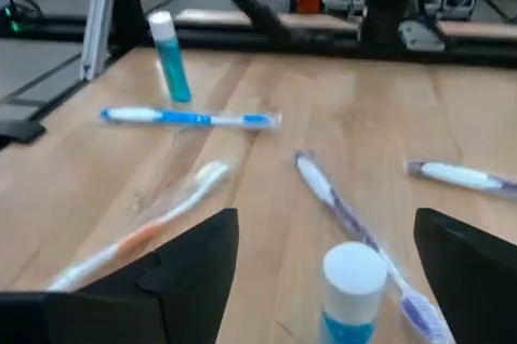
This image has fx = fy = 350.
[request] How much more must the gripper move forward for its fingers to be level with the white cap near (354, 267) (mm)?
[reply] approx. 8 mm
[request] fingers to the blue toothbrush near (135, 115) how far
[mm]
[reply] approx. 308 mm
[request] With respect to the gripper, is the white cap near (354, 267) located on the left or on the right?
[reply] right
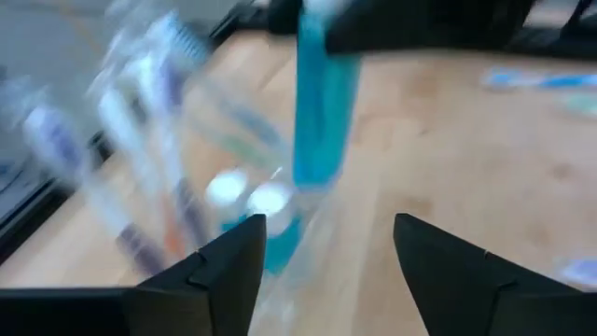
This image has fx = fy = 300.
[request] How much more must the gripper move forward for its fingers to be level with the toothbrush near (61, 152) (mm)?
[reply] approx. 28 mm
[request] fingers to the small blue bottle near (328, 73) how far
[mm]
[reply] approx. 53 mm
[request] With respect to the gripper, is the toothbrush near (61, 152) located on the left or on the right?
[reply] left
